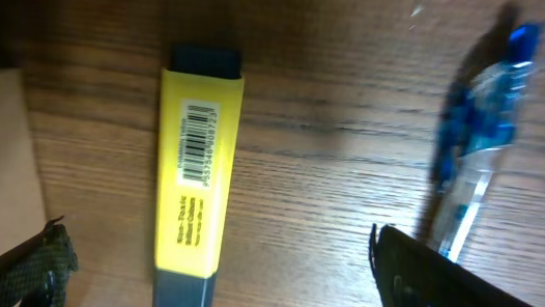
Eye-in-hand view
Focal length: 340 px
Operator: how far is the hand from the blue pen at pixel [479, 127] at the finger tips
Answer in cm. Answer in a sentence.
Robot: The blue pen at pixel [479, 127] lies roughly 8.6 cm from the fingertips.
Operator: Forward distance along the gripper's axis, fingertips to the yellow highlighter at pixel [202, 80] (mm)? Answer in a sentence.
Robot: Only counting the approach direction, the yellow highlighter at pixel [202, 80] is forward of the fingertip plane by 26 mm.
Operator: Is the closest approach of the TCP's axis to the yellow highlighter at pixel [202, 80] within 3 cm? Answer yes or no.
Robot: no
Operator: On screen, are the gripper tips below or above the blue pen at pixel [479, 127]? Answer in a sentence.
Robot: In the photo, the gripper tips are below the blue pen at pixel [479, 127].
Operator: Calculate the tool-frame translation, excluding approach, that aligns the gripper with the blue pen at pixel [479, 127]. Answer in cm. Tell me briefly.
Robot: Move the gripper 7.9 cm right and 2.6 cm up.
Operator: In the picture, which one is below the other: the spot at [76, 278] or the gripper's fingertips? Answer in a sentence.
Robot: The spot at [76, 278] appears below the gripper's fingertips in the picture.
